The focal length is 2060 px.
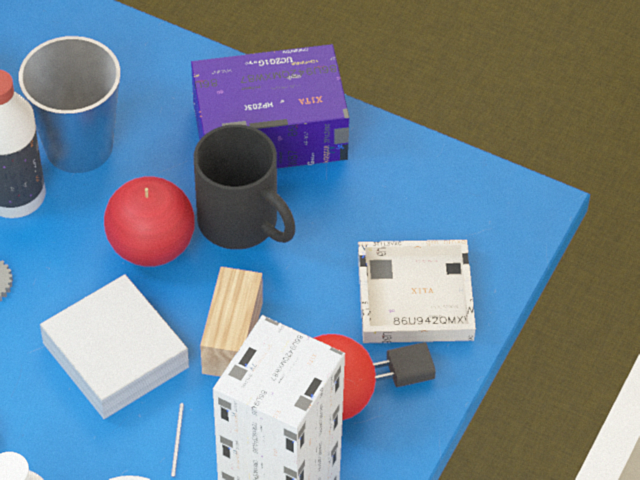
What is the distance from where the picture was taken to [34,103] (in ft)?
5.947

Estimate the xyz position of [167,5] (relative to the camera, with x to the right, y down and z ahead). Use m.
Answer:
(-0.210, -0.323, 2.835)

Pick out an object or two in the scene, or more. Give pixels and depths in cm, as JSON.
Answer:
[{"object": "box", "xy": [114, 346], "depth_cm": 175.0}, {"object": "cup", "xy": [73, 87], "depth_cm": 190.0}]

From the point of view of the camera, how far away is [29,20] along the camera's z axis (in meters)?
2.007

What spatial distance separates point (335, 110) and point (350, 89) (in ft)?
2.925

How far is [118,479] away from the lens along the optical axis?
1.706 meters

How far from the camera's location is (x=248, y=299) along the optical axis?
1.765 metres

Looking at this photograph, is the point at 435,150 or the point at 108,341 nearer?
the point at 108,341

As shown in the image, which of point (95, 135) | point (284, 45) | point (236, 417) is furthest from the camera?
point (284, 45)

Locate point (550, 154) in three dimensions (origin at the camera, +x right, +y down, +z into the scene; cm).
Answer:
(30.1, -11.2, 269.1)

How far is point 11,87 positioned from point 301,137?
0.275 metres

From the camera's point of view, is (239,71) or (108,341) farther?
(239,71)

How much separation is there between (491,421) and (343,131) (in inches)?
26.85

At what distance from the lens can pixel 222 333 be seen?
174.4 cm

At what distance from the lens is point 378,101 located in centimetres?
274.0

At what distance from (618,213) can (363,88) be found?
0.383 metres

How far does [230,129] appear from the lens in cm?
182.1

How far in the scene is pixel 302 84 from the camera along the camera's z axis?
1882mm
